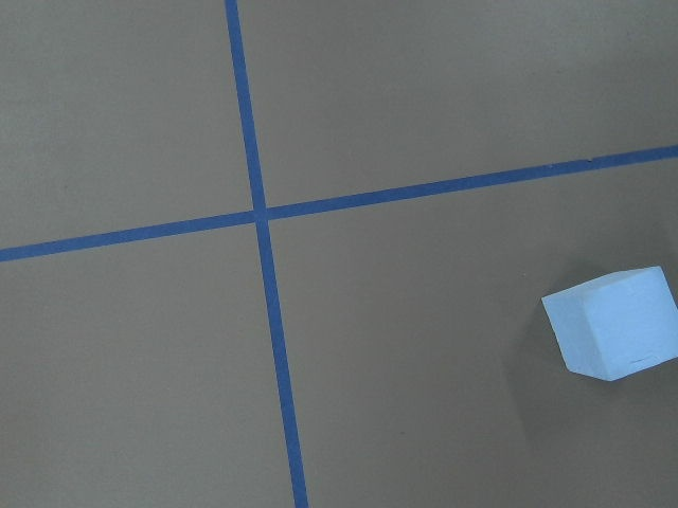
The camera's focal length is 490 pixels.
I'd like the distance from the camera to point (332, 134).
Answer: About 399 millimetres.
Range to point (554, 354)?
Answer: Depth: 384 millimetres.
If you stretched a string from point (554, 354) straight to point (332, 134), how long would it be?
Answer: I get 247 millimetres.
